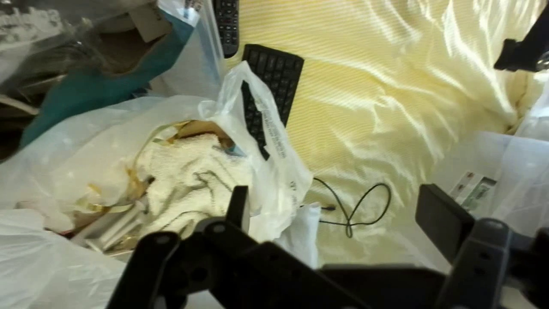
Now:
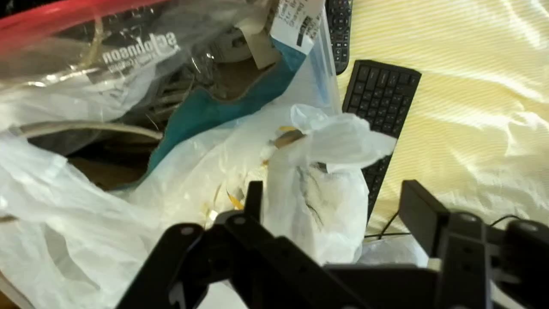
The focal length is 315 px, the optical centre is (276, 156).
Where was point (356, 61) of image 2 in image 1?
[245, 45]
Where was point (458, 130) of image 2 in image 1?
[337, 111]
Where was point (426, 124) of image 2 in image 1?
[310, 106]
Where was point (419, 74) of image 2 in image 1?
[302, 59]
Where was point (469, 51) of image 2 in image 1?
[341, 42]
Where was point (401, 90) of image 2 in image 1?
[288, 74]
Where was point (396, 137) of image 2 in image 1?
[286, 118]
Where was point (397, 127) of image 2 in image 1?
[286, 108]
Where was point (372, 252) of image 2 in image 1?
hidden
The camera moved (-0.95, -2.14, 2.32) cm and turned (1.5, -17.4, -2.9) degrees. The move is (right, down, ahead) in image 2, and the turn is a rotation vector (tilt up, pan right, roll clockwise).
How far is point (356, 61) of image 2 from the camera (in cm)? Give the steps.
Match in image 1: (245, 45)
Lens distortion: small
Without the rotation = (245, 45) rotated by (-1.5, 17.4, 2.9) degrees = (347, 53)
Shift in x = 347 − 356 = -9 px, too small to triangulate
Estimated depth ≈ 54.1 cm
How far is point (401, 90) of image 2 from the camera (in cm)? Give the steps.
Match in image 1: (288, 74)
Lens distortion: small
Without the rotation = (288, 74) rotated by (-1.5, 17.4, 2.9) degrees = (392, 81)
Shift in x = 392 − 401 = -9 px, too small to triangulate
Estimated depth ≈ 57.1 cm
